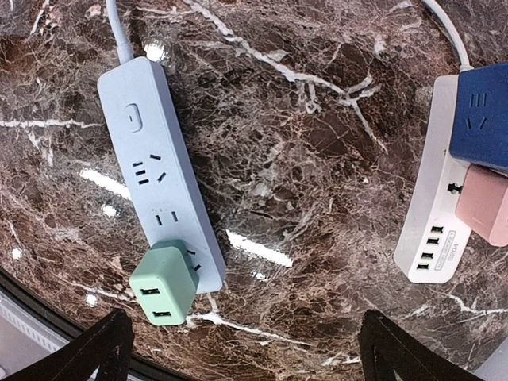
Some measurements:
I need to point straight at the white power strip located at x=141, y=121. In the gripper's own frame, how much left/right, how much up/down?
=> Move 7 cm to the left and 6 cm up.
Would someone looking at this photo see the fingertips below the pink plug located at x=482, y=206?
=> Yes.
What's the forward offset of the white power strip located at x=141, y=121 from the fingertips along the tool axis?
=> I'd say 10 cm.
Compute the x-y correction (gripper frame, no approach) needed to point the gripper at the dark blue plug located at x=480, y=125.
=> To line the gripper up with the dark blue plug located at x=480, y=125 in its own frame, it should move 13 cm to the right and 7 cm up.
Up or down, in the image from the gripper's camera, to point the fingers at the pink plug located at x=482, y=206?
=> Up, in the camera frame.
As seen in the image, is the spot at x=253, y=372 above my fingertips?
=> No.
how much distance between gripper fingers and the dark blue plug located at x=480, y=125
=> 16 cm.
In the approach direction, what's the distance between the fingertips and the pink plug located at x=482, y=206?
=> The pink plug located at x=482, y=206: 5 cm.
